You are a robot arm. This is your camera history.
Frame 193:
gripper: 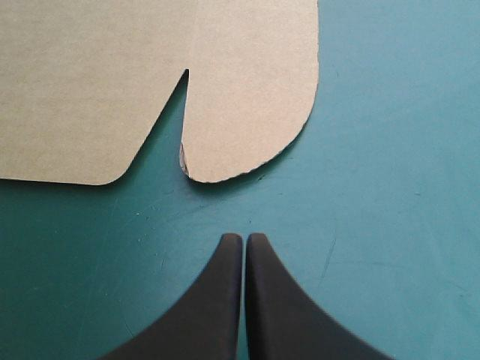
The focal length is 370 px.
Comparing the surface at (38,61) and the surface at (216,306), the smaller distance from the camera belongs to the surface at (216,306).
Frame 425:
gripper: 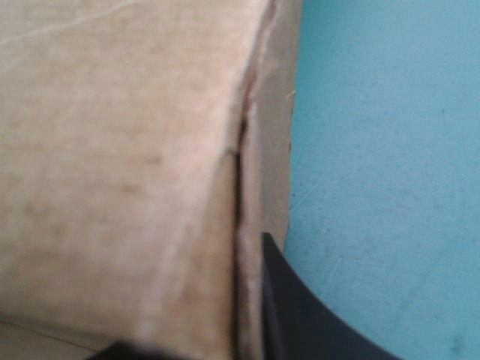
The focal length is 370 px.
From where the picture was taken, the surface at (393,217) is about 8.8 inches away.
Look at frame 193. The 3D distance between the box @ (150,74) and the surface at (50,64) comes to 2.8 inches.
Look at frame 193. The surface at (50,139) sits 9.1 inches from the camera.
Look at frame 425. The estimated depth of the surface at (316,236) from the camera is 8.9 inches.
